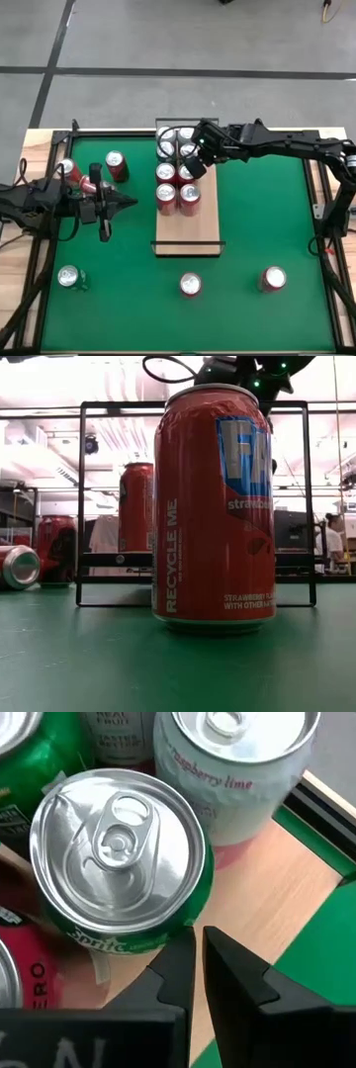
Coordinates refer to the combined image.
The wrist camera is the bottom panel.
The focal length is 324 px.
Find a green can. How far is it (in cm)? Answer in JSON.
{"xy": [122, 861], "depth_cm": 10.6}
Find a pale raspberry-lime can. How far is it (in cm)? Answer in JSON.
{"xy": [239, 771], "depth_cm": 11.3}
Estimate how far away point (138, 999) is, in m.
0.061
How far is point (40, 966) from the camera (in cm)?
10.2
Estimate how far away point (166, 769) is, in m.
0.128
